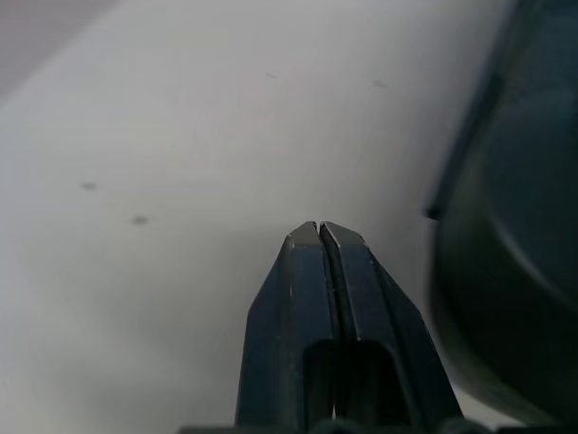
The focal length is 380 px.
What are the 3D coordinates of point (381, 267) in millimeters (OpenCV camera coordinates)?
(18, 10, 73)

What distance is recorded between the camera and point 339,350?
6.1cm

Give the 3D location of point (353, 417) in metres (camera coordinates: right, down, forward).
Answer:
(0.011, 0.035, 0.065)

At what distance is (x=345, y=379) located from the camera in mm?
63

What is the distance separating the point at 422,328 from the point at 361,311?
0.038ft

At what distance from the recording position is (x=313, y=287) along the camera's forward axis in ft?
0.214

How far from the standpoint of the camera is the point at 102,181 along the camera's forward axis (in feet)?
0.382

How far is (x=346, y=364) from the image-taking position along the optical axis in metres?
0.062

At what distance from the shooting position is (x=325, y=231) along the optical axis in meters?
0.083

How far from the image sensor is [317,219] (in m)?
0.109

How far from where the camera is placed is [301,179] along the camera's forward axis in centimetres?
11.7

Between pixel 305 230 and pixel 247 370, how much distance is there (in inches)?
1.38

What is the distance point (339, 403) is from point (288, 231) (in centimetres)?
5.1

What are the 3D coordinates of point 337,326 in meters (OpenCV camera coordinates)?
(0.008, 0.018, 0.062)

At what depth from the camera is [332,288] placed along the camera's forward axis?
67 millimetres

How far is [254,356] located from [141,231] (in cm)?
6.3

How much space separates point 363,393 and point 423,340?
14mm
